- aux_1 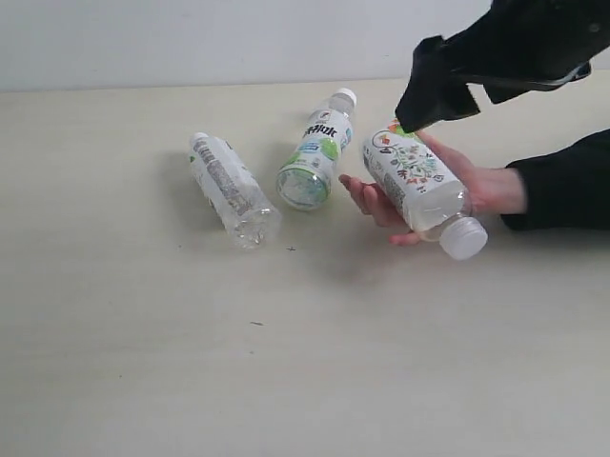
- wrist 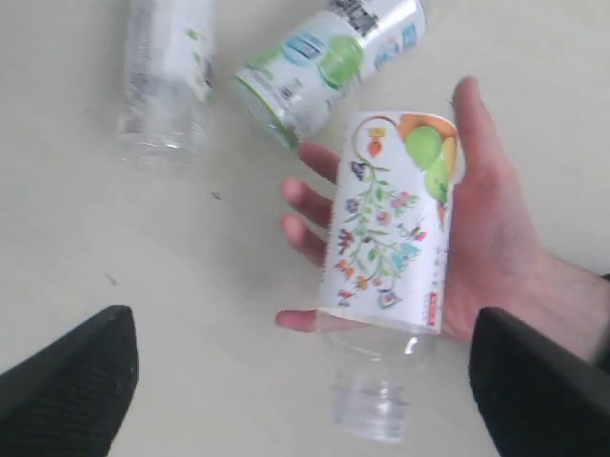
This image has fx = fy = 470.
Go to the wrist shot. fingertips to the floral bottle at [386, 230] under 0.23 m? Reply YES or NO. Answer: YES
